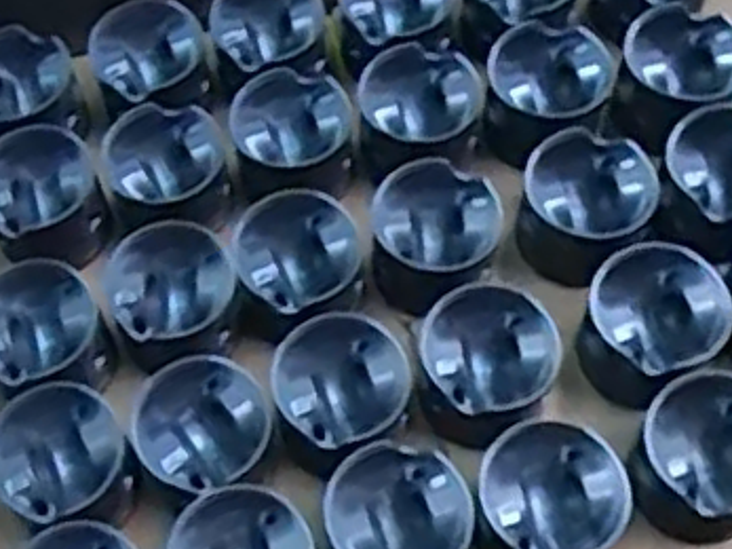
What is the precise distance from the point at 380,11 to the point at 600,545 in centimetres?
44.5

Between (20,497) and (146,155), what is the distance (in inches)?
10.67

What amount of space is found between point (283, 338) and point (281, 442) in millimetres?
69

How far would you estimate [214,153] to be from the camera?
865 mm

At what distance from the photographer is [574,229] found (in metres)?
0.844

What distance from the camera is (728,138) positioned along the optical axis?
887mm

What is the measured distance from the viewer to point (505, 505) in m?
0.749

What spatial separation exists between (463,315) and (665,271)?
143mm

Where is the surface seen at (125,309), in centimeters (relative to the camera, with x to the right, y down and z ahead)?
(-16.5, 2.4, 81.2)

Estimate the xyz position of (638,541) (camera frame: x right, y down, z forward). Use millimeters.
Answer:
(174, 172, 801)

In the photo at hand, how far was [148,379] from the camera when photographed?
0.782 meters

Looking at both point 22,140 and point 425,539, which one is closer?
point 425,539

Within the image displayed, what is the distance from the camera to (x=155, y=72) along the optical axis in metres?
0.949

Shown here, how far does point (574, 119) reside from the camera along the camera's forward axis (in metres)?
0.870

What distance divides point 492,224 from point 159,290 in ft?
0.778

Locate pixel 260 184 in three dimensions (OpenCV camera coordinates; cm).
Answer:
(-7.8, -6.6, 87.4)

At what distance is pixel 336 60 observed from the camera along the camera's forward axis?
99.9cm

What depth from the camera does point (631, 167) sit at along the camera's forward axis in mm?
847

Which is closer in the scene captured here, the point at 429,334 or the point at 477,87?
the point at 429,334

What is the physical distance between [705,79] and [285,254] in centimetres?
34.7
